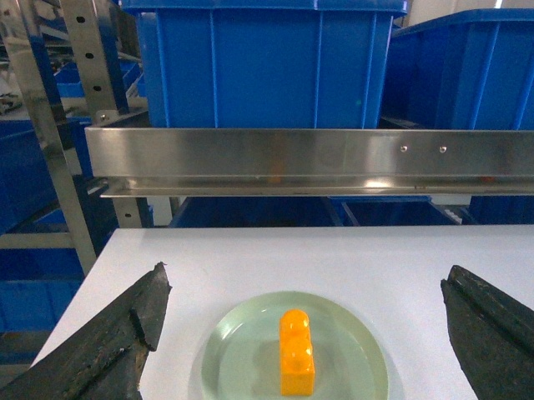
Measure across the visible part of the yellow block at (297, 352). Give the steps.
True size ≈ 3.1 cm
Opposite edges: (279, 352), (313, 352)
Size in the image = 313 − 279 = 34 px
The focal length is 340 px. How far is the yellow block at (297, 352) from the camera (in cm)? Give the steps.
Depth = focal length × true size ÷ size in the image = 340 × 3.1 ÷ 34 = 31.0 cm
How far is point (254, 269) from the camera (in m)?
0.48
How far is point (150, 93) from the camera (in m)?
0.44
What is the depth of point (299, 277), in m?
0.47
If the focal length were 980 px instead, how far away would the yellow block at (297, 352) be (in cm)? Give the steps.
Depth = focal length × true size ÷ size in the image = 980 × 3.1 ÷ 34 = 89.4 cm
